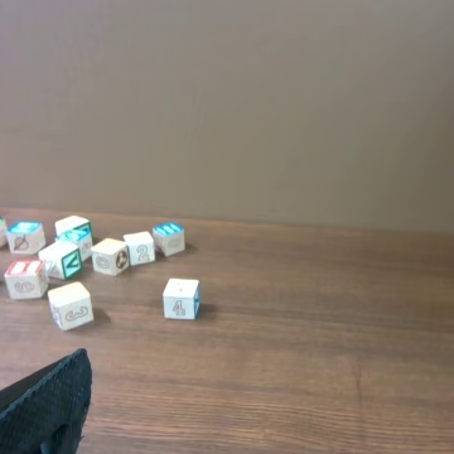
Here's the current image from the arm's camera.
If a person nudged the pale block at 24,276 into line with the gripper, toward which side of the image would they nudge it?
=> Right
What is the camera-frame offset (left/right, up/down, forward/back) of the cream cube at 69,298 relative to the pale block at 24,276?
=> Right: 6.4 centimeters, down: 1.6 centimeters, back: 3.2 centimeters
